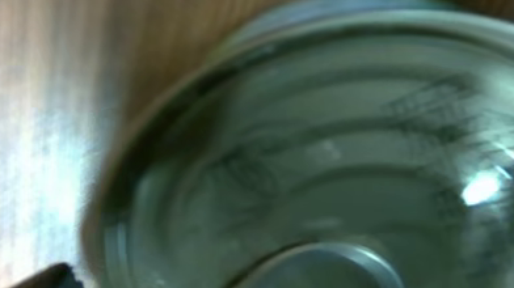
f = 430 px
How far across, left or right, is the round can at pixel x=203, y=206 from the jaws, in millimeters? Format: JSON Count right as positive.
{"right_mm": -16}
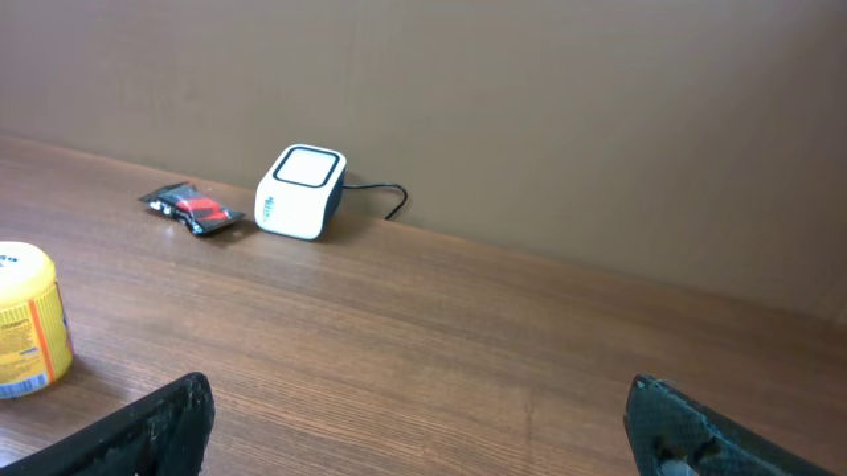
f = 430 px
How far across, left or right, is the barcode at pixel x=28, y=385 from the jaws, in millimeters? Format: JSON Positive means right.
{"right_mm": -257}
